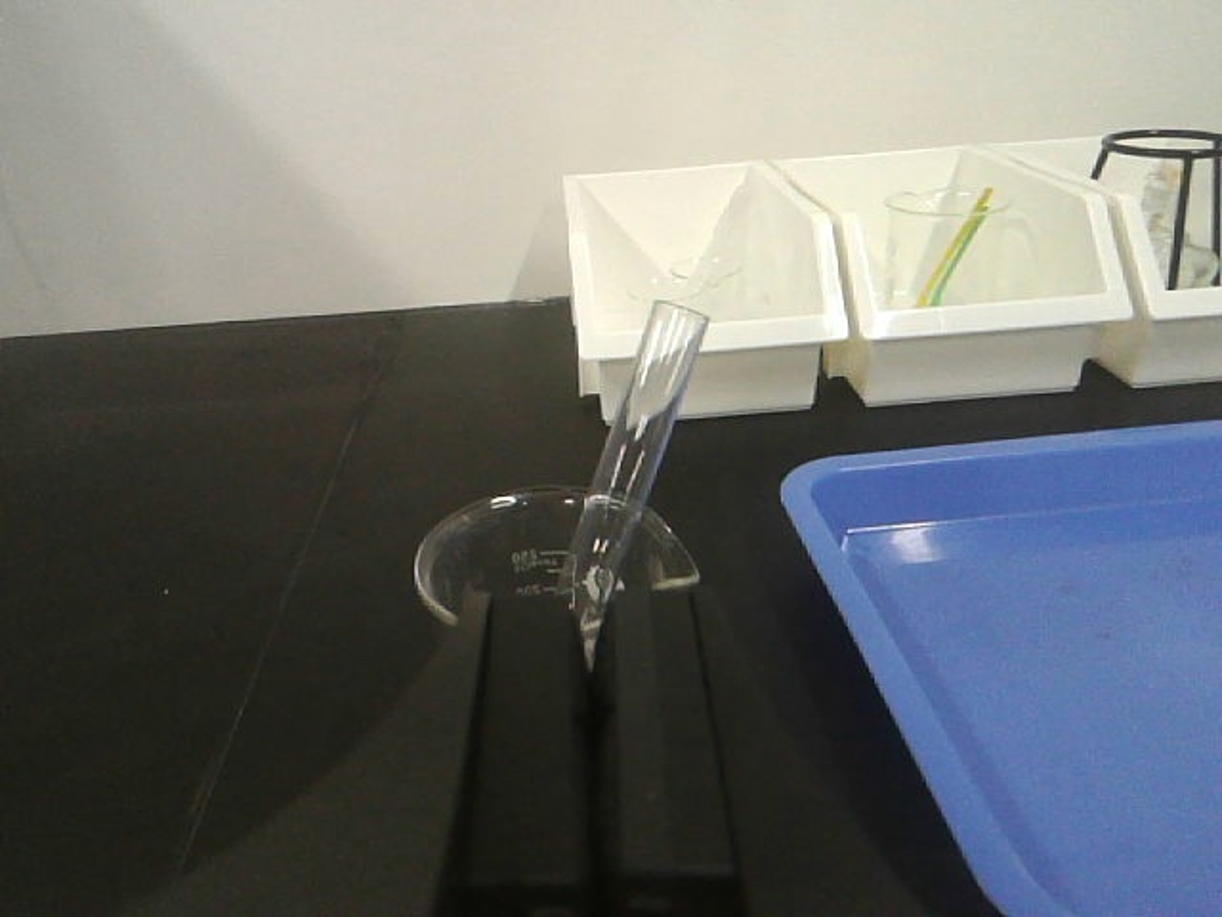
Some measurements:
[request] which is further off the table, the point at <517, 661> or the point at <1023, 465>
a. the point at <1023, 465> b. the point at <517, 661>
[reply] b
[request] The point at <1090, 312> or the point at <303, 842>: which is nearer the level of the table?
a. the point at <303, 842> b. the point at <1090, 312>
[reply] b
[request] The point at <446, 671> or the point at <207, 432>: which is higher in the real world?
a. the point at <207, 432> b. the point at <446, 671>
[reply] b
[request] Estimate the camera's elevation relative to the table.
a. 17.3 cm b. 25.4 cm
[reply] b
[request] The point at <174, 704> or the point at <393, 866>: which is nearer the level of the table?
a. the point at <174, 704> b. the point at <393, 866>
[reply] a
